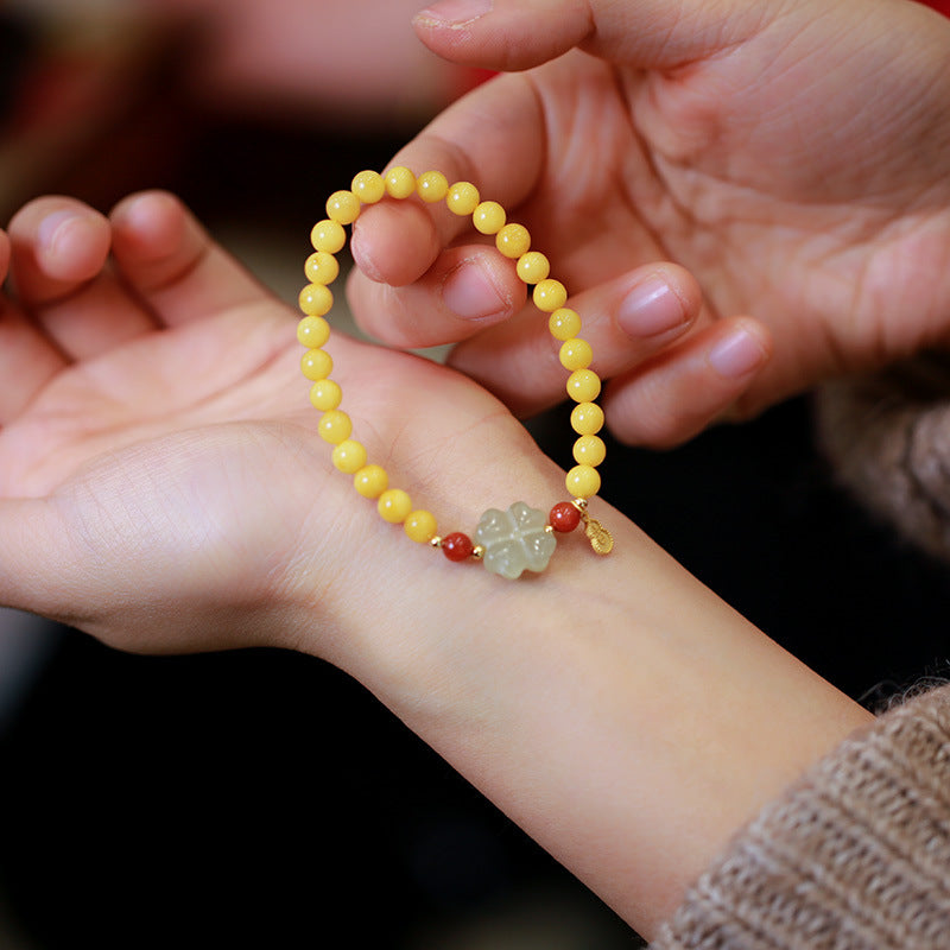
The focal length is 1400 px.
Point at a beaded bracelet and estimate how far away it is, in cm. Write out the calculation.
Pixel: (496, 526)
Endpoints: (361, 173), (543, 569)
Span in the image = sqrt((543 - 361)**2 + (569 - 173)**2) = 436 px
Physical span ~ 7.0 cm
Distance from the camera = focal length * physical span / span in the image = 1400 * 7.0 / 436 = 22.5 cm
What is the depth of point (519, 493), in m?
0.227
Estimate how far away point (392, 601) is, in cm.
21.9
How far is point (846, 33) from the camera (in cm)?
23.9
